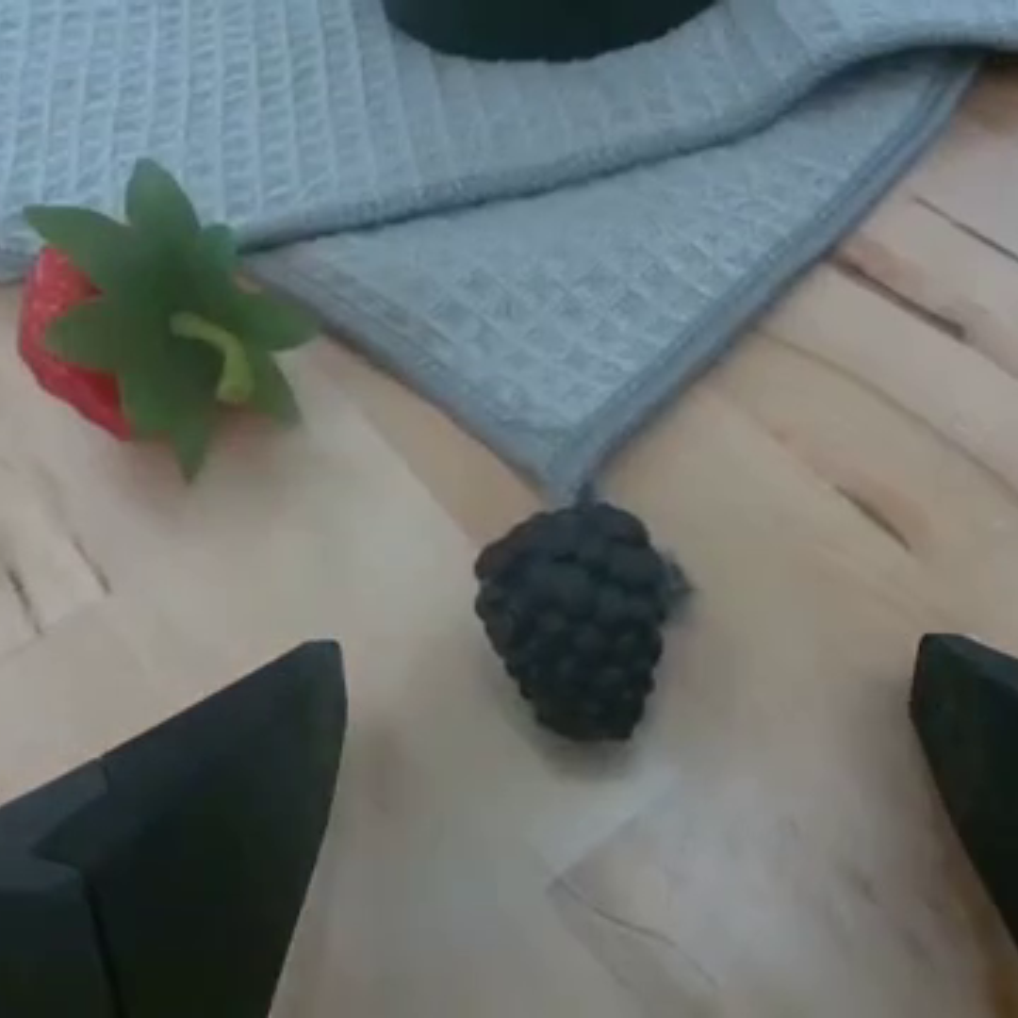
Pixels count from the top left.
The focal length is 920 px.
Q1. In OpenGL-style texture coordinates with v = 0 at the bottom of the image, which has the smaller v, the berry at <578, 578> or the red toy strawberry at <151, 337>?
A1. the berry

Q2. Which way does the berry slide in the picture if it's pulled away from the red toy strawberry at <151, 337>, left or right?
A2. right

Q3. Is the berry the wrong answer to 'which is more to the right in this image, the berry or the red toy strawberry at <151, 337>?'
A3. no

